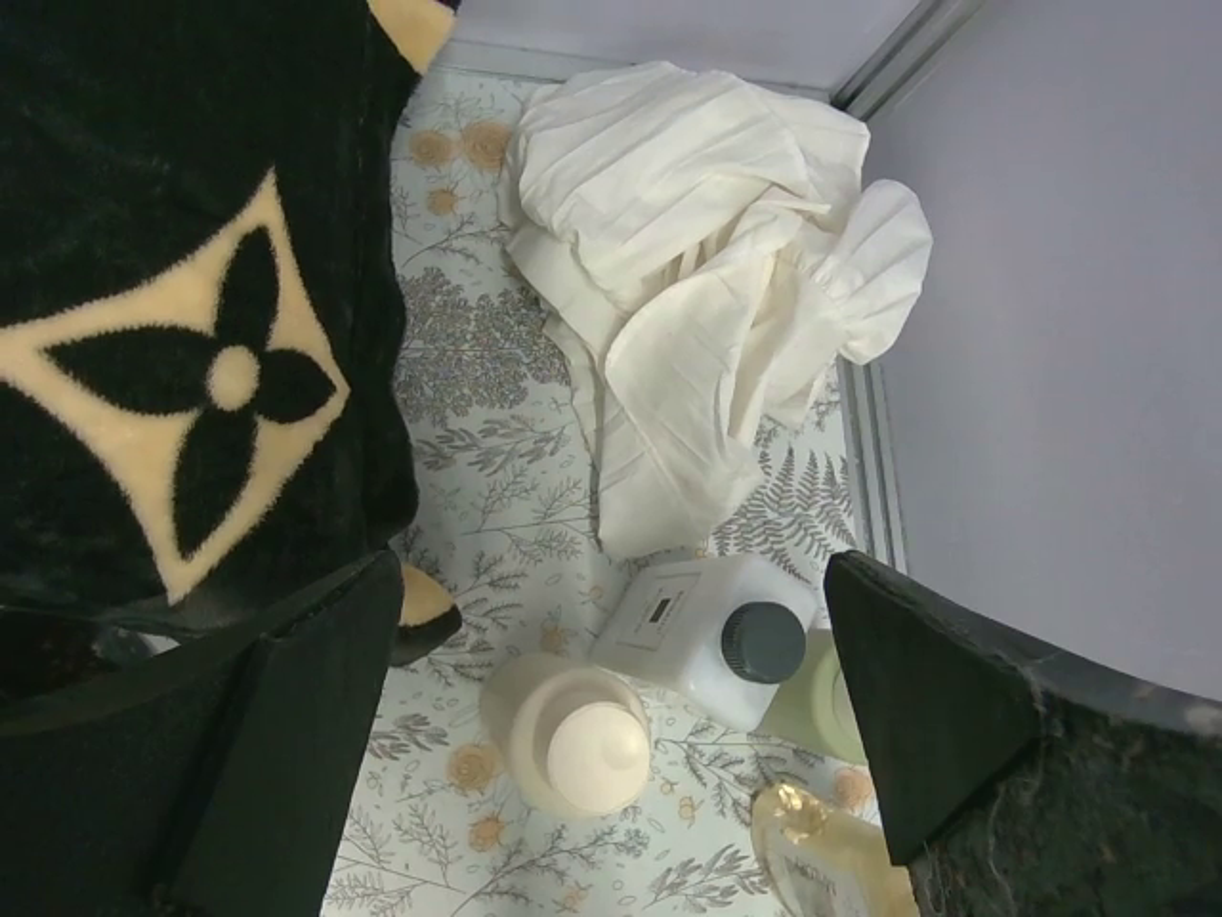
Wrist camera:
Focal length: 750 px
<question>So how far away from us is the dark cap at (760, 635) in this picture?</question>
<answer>The dark cap at (760, 635) sits about 32.3 centimeters away.</answer>
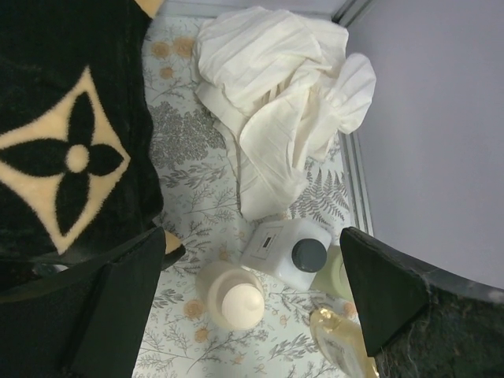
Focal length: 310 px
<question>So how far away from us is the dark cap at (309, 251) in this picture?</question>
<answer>The dark cap at (309, 251) sits about 32.0 centimeters away.</answer>
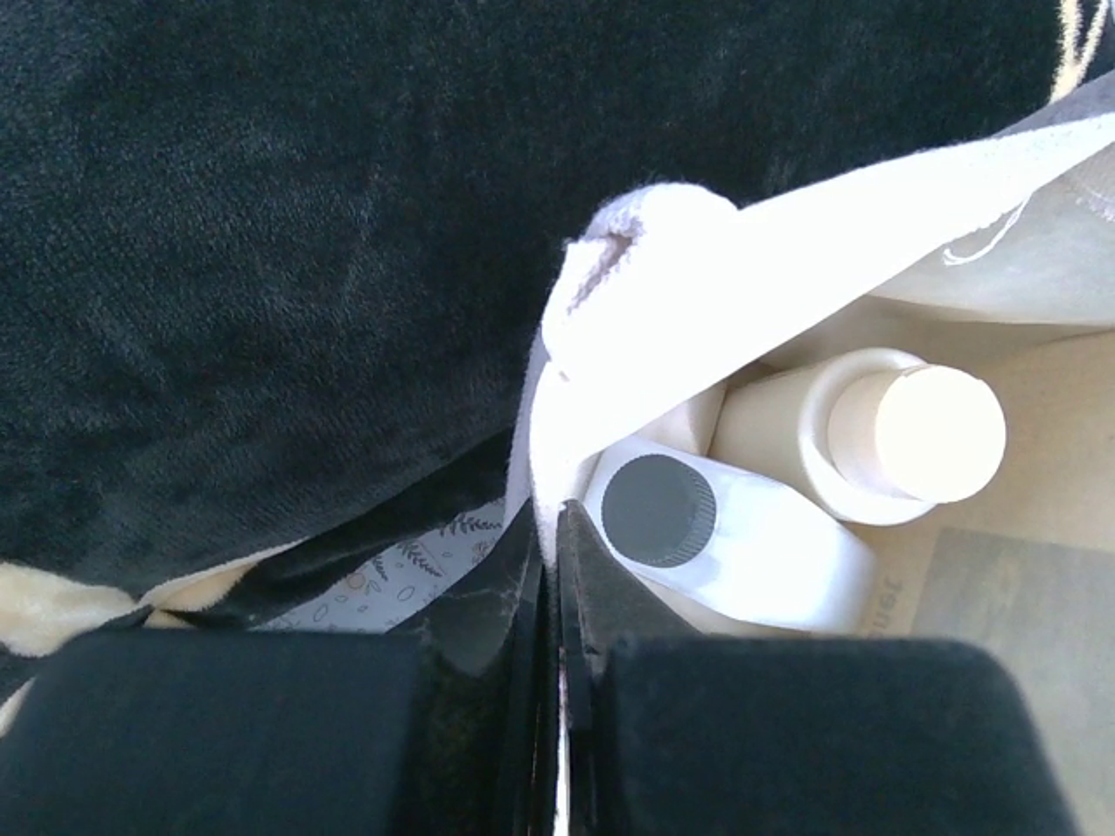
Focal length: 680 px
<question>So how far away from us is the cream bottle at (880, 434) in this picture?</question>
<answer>The cream bottle at (880, 434) sits about 22.3 centimeters away.</answer>
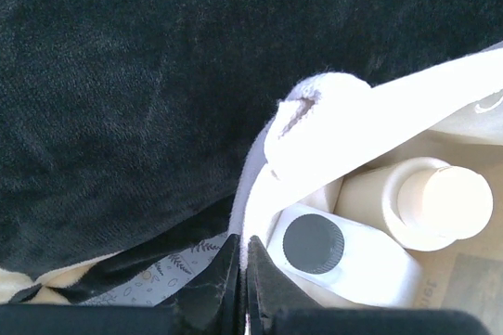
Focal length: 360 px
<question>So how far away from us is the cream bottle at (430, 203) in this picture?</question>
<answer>The cream bottle at (430, 203) sits about 22.4 centimeters away.</answer>
